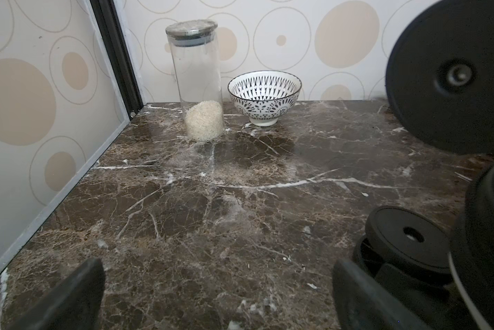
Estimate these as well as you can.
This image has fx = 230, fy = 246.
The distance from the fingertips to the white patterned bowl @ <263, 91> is 36 cm.
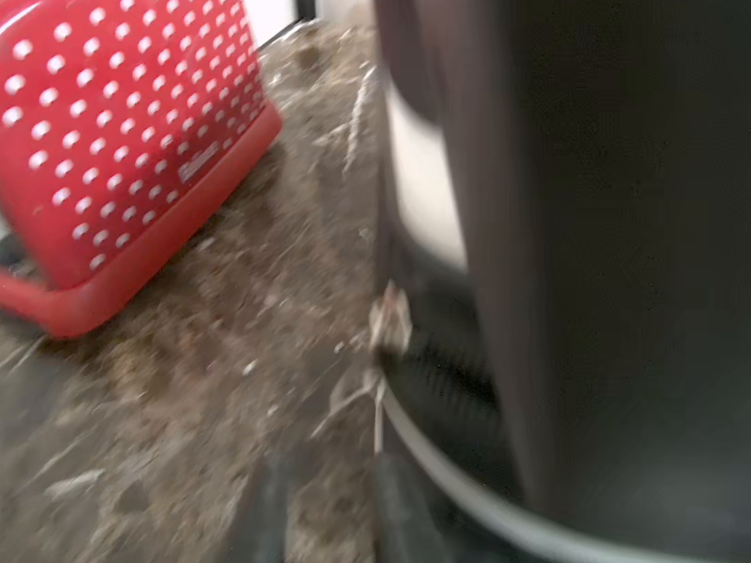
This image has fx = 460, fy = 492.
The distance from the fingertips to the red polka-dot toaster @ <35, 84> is 24 cm.
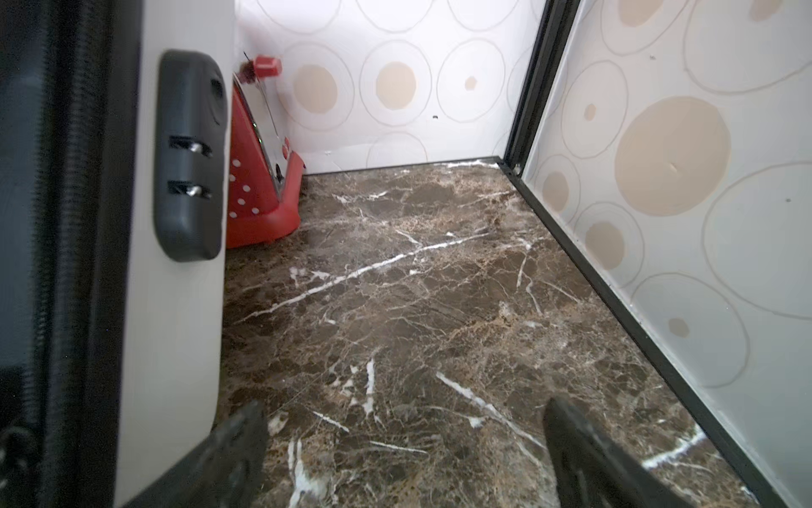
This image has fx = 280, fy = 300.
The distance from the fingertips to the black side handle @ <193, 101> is 13 cm.
